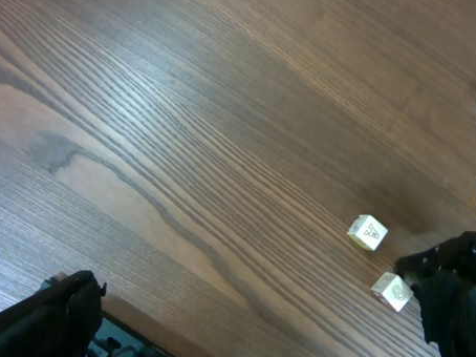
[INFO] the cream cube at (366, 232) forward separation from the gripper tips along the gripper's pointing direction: 250 millimetres.
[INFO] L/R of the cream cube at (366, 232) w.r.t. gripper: Right.
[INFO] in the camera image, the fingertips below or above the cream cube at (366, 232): Below.
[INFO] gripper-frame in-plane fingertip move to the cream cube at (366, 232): Right: 116 millimetres, then down: 167 millimetres.
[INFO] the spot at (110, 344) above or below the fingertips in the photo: Below.
